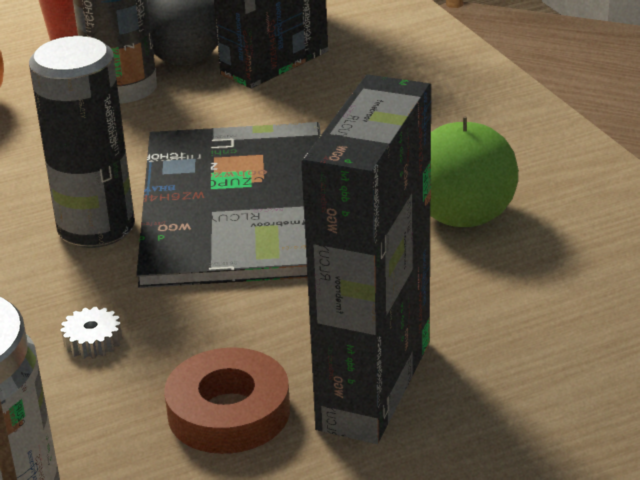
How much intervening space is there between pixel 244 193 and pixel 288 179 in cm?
3.4

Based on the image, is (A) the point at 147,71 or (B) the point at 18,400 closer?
(B) the point at 18,400

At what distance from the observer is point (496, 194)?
936mm

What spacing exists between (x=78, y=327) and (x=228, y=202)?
0.16m

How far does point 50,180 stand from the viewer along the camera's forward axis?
947mm

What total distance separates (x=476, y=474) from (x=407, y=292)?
106 mm

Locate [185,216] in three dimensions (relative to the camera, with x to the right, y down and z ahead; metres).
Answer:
(-0.091, -0.016, 0.976)

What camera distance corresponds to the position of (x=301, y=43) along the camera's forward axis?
45.91 inches

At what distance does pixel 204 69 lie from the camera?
1176 millimetres

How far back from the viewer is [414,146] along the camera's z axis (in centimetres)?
76.0

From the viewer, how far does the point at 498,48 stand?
218.5 cm

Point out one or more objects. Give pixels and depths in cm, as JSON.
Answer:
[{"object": "gear", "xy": [91, 333], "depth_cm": 86.9}, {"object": "box", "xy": [368, 254], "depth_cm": 72.5}]

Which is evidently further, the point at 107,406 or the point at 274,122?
the point at 274,122

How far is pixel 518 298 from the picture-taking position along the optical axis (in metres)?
0.90

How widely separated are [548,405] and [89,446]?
25.9 cm

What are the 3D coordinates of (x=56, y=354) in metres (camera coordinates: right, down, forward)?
(-0.159, 0.069, 0.873)

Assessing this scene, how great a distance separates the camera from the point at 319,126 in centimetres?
107.3
